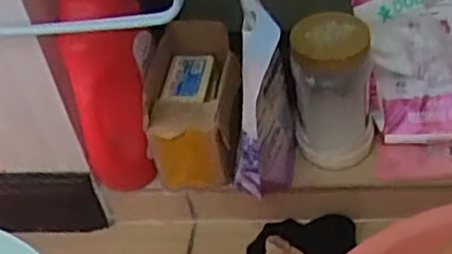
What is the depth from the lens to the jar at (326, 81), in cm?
83.1
